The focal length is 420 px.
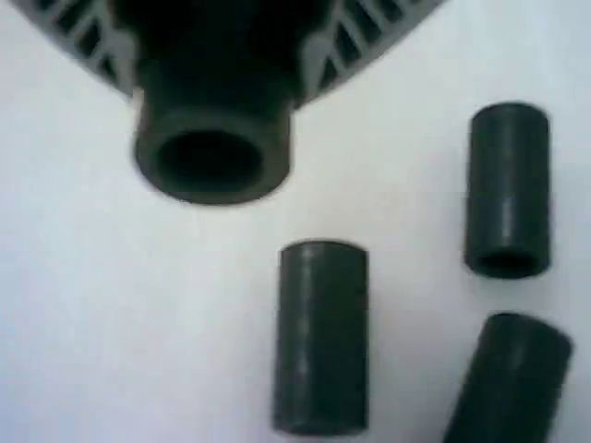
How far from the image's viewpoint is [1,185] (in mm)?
216

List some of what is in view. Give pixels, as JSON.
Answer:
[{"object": "black sleeve", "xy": [211, 152]}]

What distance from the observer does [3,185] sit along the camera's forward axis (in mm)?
216

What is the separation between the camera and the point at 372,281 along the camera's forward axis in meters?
0.223
